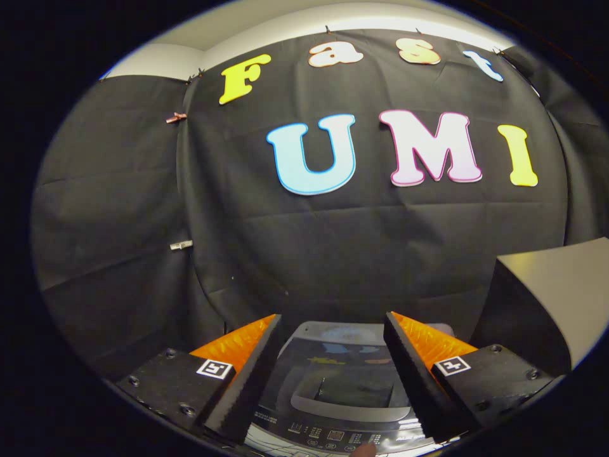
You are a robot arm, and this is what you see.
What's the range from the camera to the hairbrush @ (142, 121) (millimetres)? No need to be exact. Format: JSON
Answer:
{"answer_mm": null}
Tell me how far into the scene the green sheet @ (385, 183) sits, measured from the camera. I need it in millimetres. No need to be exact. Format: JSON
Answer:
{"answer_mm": null}
